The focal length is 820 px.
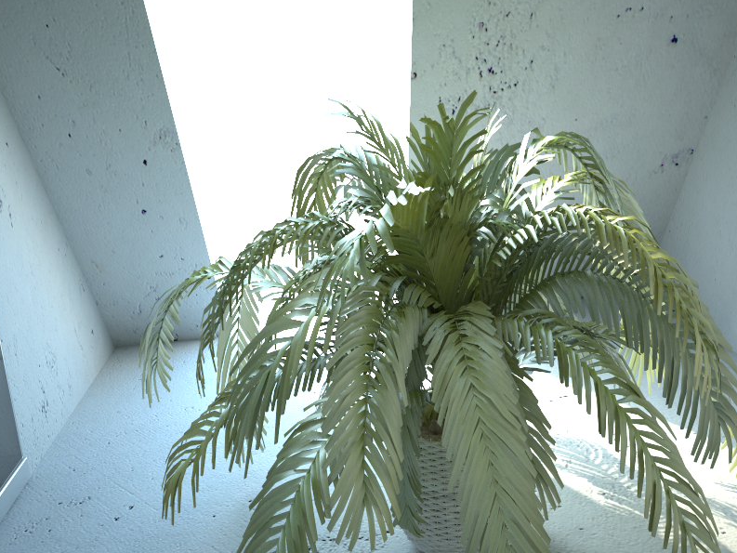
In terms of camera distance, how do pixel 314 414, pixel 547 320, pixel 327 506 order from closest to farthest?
pixel 327 506 → pixel 314 414 → pixel 547 320

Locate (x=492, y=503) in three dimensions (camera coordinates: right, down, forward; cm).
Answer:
(17, 32, 116)

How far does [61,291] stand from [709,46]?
203 cm

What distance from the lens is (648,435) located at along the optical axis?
122cm

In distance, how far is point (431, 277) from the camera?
57.2 inches

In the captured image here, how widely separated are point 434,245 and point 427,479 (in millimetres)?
441

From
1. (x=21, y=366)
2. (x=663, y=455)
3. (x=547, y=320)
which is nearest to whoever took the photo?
(x=547, y=320)

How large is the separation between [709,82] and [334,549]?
5.63 feet

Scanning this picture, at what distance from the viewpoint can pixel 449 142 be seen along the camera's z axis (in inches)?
52.3

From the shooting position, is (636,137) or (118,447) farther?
(636,137)

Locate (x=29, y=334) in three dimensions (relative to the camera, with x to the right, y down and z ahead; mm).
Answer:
(-899, 152, 2202)

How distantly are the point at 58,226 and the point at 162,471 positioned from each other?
2.94 feet

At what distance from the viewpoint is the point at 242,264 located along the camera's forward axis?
1.38 m

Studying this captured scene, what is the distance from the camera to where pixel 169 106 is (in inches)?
88.7

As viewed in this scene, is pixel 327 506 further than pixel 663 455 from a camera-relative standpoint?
No

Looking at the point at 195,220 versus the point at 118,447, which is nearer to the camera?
the point at 118,447

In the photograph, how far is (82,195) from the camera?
8.11 ft

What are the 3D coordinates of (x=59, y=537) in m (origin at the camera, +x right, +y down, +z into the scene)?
(-0.67, 0.57, 1.82)

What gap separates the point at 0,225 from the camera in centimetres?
207

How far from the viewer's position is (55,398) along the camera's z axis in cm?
236

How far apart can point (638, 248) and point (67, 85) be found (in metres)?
1.59

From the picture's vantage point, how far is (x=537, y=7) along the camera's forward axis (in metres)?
2.14

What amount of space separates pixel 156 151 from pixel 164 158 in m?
0.03
